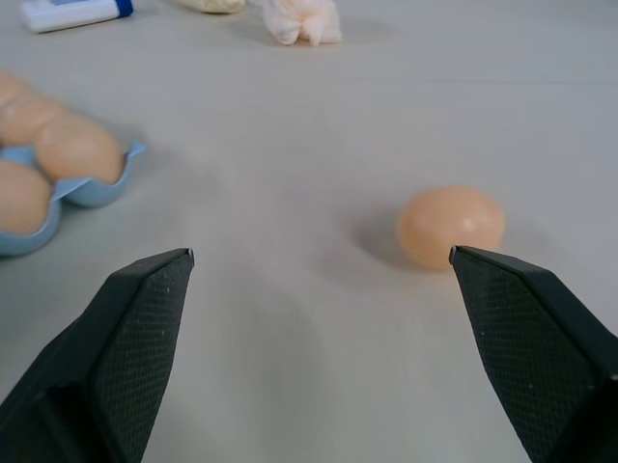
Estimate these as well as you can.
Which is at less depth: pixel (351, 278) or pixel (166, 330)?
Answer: Pixel (166, 330).
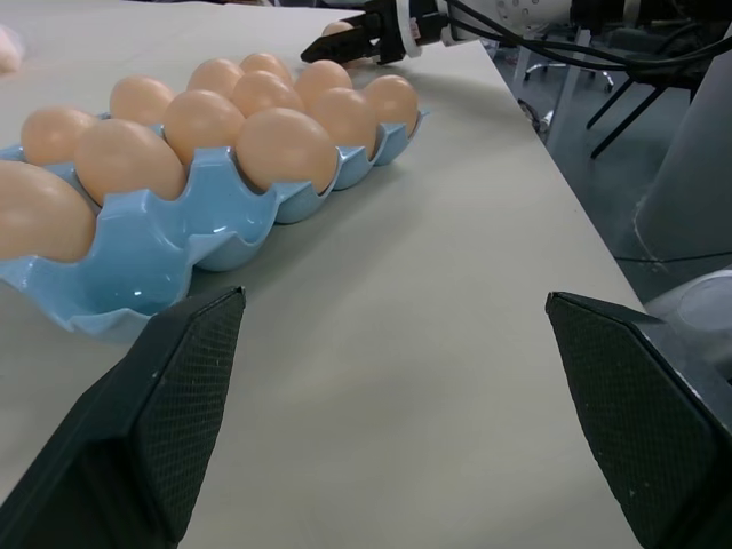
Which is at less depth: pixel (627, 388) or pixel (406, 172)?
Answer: Pixel (627, 388).
